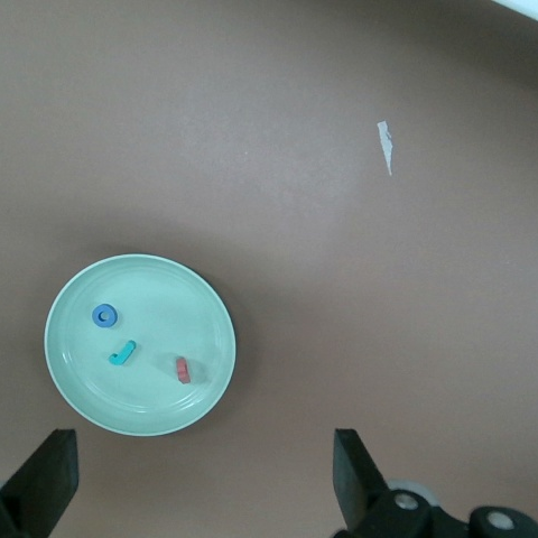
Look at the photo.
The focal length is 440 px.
Question: how wide would u say the mint-green plate is
Report lengths in cm. Digits only.
Answer: 19.8

Question: Checking: how far is the mint-green plate from my camera right now? Report lengths in cm. Digits only.
Answer: 46.8

